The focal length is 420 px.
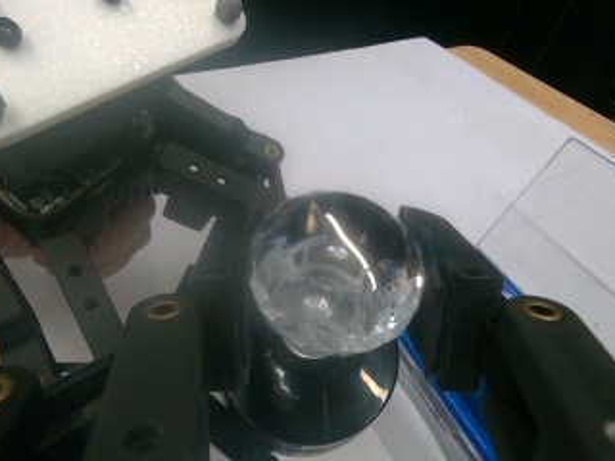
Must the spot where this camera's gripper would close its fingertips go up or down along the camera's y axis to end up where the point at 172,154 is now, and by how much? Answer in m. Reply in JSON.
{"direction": "up", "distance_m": 0.031}

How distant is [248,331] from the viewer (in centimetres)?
9.3

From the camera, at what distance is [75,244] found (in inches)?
4.57

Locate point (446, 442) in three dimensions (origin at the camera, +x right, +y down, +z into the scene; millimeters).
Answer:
(66, 101, 200)

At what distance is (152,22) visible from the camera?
8.1 cm

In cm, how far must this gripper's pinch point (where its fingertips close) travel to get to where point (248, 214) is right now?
4.3

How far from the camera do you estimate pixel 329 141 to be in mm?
368

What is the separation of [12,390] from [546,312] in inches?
3.17

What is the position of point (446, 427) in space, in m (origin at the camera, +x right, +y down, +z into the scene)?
(0.067, 0.095, 0.202)

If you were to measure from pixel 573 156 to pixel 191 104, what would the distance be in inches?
7.99

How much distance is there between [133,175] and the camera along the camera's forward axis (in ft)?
0.44

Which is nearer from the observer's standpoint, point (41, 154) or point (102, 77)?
point (102, 77)

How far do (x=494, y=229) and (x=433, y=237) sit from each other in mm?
245

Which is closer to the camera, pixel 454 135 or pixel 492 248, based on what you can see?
pixel 492 248

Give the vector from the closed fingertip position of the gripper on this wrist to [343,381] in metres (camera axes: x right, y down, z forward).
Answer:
(0.003, 0.028, -0.017)

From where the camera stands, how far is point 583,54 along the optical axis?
1257mm

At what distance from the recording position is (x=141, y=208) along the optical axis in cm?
16.0

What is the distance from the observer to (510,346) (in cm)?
6.5

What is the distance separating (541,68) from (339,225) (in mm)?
1527

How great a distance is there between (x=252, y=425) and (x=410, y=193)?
0.26 m

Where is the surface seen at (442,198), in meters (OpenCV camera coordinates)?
(0.105, -0.025, 0.328)

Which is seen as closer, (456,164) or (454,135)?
(456,164)

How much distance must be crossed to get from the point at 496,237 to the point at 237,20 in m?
0.27

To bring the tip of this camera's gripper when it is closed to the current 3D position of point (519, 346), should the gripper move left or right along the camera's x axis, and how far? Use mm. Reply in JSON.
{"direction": "right", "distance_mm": 27}

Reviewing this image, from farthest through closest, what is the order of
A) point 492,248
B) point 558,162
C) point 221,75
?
point 221,75
point 492,248
point 558,162

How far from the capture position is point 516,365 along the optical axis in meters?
0.06

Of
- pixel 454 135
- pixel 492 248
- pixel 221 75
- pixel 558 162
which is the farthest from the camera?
pixel 221 75
